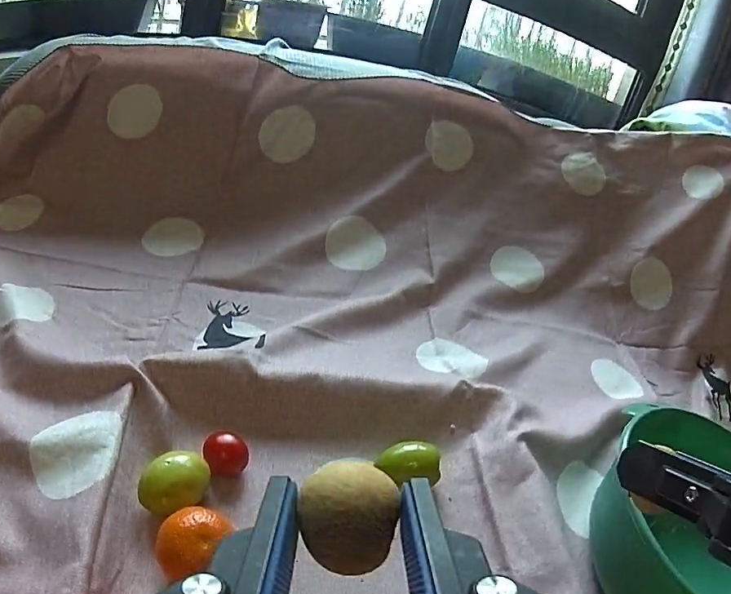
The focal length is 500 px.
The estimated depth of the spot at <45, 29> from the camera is ninety-five centimetres.
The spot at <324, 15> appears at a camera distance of one hundred seventeen centimetres.
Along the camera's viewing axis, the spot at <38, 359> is thirty-one centimetres out.
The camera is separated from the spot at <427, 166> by sixty centimetres.
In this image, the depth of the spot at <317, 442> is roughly thirty-four centimetres.
